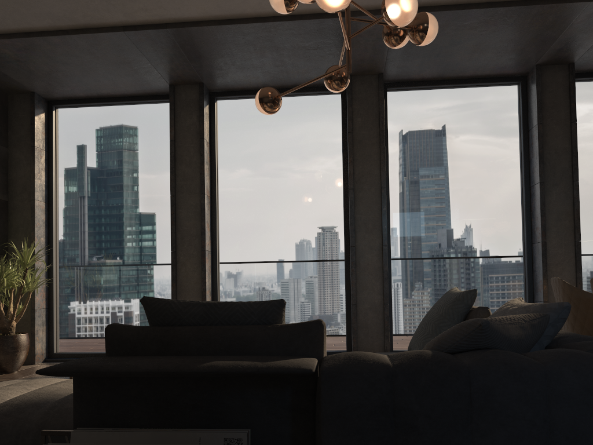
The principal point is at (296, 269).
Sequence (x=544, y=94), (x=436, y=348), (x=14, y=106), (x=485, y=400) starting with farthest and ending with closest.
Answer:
1. (x=14, y=106)
2. (x=544, y=94)
3. (x=436, y=348)
4. (x=485, y=400)

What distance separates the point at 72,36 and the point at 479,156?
4.15 meters

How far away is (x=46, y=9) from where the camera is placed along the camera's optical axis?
161 inches

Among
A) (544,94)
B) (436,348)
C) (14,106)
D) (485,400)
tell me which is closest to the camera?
(485,400)

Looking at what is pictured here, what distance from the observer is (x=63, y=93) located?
18.8ft

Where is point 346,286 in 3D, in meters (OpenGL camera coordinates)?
(0.54, -0.19, -5.56)

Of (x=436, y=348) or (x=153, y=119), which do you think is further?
(x=153, y=119)

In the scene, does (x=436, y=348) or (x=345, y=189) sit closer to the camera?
(x=436, y=348)

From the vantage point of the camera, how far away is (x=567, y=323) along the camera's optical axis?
341 cm

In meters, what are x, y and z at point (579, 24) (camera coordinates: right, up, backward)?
(2.43, 2.10, -4.39)

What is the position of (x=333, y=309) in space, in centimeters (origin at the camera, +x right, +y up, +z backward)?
(41, -43, -560)

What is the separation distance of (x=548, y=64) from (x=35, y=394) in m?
5.43

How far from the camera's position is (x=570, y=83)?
516 centimetres

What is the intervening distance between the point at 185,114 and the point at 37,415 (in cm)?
427

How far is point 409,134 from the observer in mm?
5585

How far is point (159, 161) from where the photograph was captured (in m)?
5.82

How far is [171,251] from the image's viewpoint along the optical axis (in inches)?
215

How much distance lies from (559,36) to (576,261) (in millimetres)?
2126

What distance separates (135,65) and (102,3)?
1.04 m

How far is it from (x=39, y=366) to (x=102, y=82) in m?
3.09

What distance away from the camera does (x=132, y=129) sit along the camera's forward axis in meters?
5.86

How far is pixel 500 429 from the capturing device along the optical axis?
1.41m
